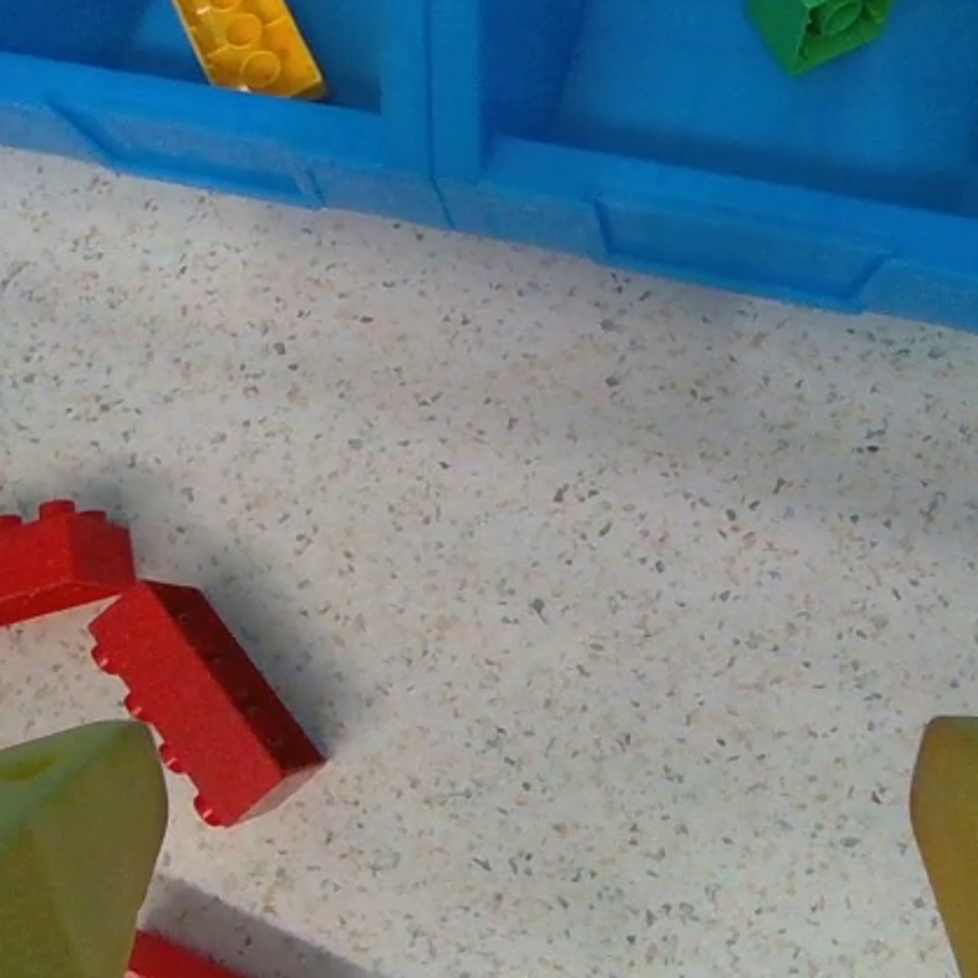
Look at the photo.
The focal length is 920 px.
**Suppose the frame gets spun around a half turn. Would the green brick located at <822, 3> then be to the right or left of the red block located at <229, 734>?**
left

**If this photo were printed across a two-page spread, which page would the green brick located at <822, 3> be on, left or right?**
right

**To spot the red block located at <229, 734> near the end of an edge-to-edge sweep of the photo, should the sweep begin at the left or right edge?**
right

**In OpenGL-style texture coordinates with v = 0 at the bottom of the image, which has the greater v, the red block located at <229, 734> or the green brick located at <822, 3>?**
the green brick

